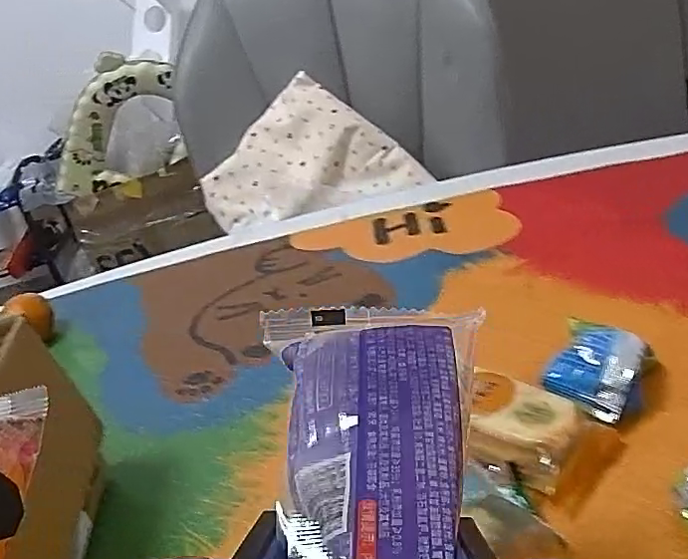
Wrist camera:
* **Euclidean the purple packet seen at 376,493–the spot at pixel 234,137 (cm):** 97
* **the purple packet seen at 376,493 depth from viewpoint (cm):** 13
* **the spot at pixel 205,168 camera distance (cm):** 106
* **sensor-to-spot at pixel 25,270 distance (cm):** 199
